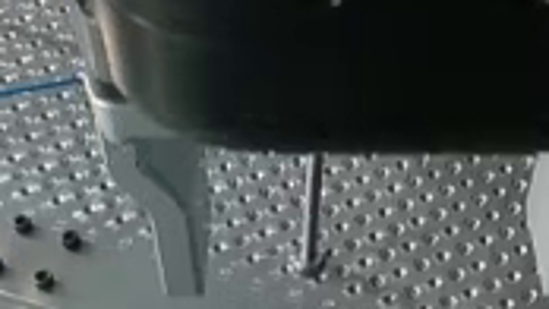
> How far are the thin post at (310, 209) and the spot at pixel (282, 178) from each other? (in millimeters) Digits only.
81
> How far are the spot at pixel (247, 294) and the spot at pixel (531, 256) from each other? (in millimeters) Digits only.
162
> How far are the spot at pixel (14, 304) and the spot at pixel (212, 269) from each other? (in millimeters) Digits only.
106
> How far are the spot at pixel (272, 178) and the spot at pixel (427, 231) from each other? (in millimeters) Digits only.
98
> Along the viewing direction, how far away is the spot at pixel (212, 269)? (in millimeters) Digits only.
526
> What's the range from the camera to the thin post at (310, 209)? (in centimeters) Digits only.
49.6
